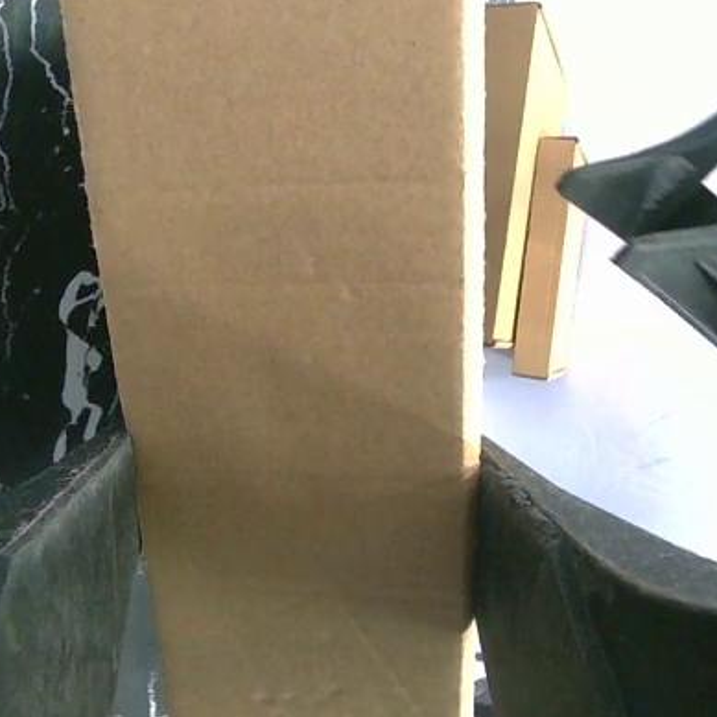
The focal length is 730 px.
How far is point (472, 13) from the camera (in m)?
0.100
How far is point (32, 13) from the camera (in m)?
0.210
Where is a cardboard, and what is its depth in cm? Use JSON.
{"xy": [277, 63], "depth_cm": 10.5}
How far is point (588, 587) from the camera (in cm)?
7.8
